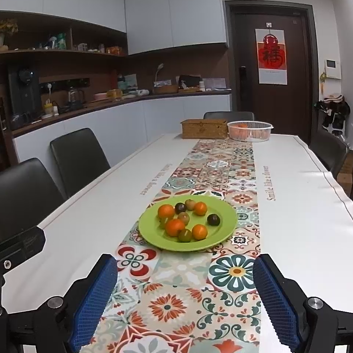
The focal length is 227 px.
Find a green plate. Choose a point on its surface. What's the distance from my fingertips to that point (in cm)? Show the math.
Where the fingertips would meet: pixel (187, 257), depth ~ 12.9 cm
Green plate: pixel (223, 227), depth ~ 47.3 cm
Ahead = object depth - fingertip depth = 47.3 - 12.9 = 34.4 cm
Right of the fingertips ~ 7.8 cm
Down from the fingertips ~ 3.2 cm
Total distance = sqrt(ahead**2 + right**2 + down**2) = sqrt(34.4**2 + 7.8**2 + 3.2**2) = 35.4 cm
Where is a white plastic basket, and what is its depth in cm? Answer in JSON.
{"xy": [250, 129], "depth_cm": 112.2}
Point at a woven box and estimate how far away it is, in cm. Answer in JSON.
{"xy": [204, 129], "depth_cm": 123.9}
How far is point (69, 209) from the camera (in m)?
0.632
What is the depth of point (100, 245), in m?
0.468
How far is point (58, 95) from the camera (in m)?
1.541
